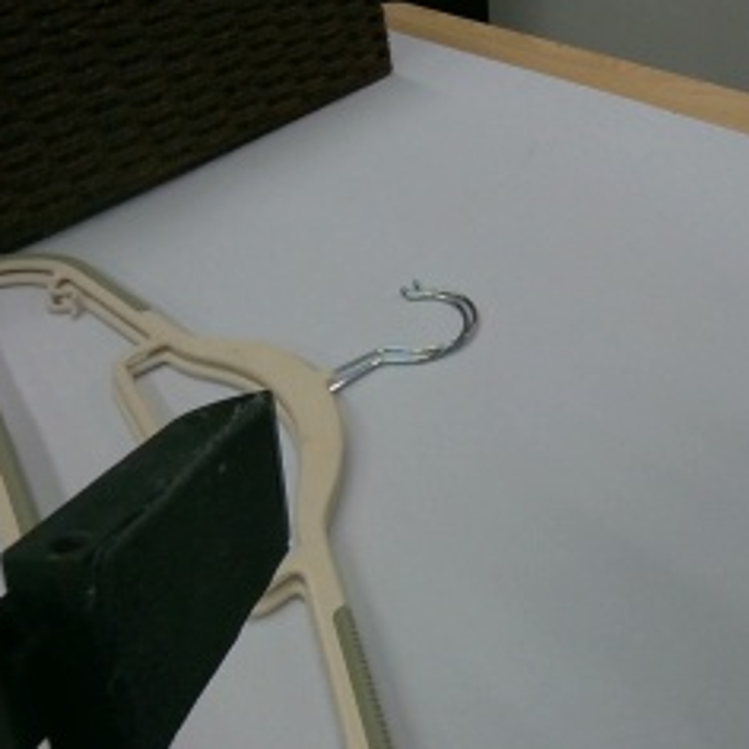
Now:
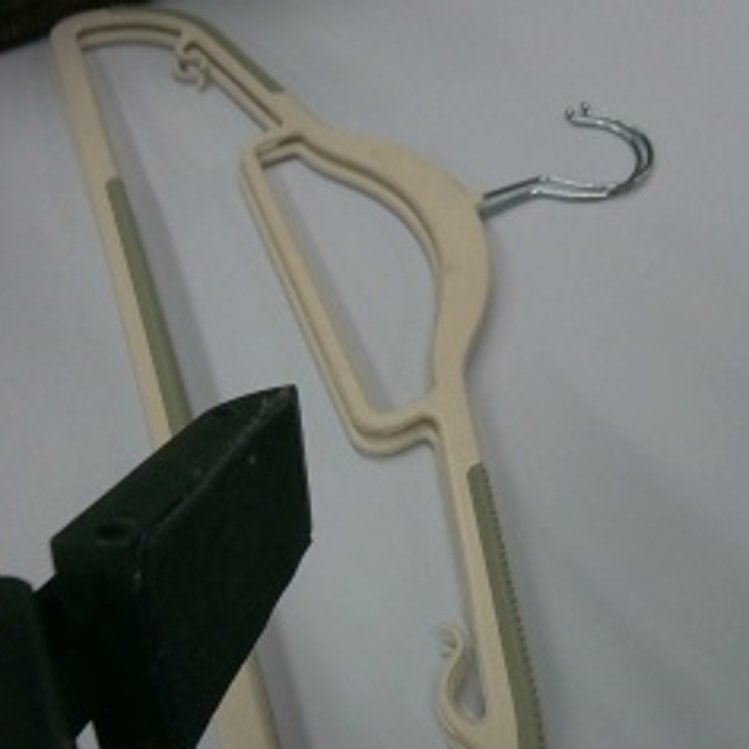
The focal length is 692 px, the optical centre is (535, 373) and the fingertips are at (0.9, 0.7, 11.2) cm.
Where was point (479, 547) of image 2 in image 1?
[348, 681]
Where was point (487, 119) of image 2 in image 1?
[332, 306]
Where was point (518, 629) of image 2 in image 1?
[389, 748]
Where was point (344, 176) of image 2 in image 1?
[210, 374]
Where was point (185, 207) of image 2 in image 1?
[62, 425]
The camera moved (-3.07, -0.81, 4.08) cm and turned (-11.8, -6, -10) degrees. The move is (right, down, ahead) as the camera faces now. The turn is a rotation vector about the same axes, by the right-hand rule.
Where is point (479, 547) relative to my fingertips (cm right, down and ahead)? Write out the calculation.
Same point in image 1: (348, 681)
Lens distortion: small
Corrected for the turn = (348, 681) rotated by (11.8, 6, 10) degrees = (398, 491)
Disparity in x = 398 - 479 = -81 px
Pixels from centre = 398 - 535 = -137 px
Depth = (focal length * move right - pixels from centre * move ahead) / disparity = (692 * (-3.07) - (-137) * 4.08) / (-81) = (-2124.44 - (-558.96)) / (-81) = -1565.48 / (-81) = 19.3 cm
Right of the camera = (x - centre x) * depth / focal length = (479 - 535) * 19.3 / 692 = -1.6 cm
Down from the camera = (y - centre y) * depth / focal length = (547 - 373) * 19.3 / 692 = 4.9 cm
From the fingertips = (right, down, depth) - fingertips = (-1.6, 4.9, 19.3) - (0.9, 0.7, 11.2) = (-2.5, 4.2, 8.1) cm
Is that point where the fingertips would close? no
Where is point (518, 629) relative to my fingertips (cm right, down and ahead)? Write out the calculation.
Same point in image 1: (389, 748)
Lens distortion: small
Corrected for the turn = (389, 748) rotated by (11.8, 6, 10) degrees = (427, 554)
Disparity in x = 427 - 518 = -91 px
Pixels from centre = 427 - 535 = -108 px
Depth = (focal length * move right - pixels from centre * move ahead) / disparity = (692 * (-3.07) - (-108) * 4.08) / (-91) = (-2124.44 - (-440.64)) / (-91) = -1683.8 / (-91) = 18.5 cm
Right of the camera = (x - centre x) * depth / focal length = (518 - 535) * 18.5 / 692 = -0.5 cm
Down from the camera = (y - centre y) * depth / focal length = (629 - 373) * 18.5 / 692 = 6.8 cm
From the fingertips = (right, down, depth) - fingertips = (-0.5, 6.8, 18.5) - (0.9, 0.7, 11.2) = (-1.4, 6.1, 7.3) cm
Is that point where the fingertips would close? no
